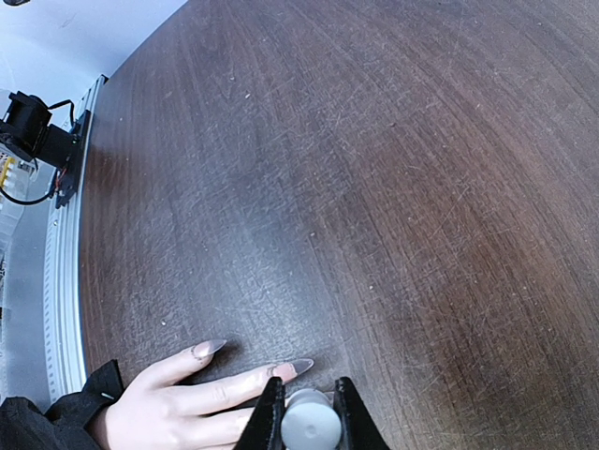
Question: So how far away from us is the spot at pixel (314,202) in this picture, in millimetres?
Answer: 189

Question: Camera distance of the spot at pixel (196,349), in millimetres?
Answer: 175

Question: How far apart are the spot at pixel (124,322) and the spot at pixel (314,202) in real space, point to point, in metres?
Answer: 0.204

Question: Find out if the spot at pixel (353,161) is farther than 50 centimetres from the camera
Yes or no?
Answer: no

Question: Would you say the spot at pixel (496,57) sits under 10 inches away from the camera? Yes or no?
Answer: yes

